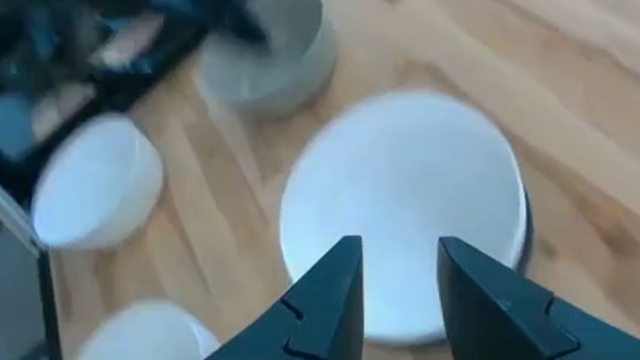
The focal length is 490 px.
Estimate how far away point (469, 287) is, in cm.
8.5
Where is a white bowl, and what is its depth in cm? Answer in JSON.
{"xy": [102, 177], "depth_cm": 59.3}
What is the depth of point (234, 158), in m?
0.55
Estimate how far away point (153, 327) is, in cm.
41.8
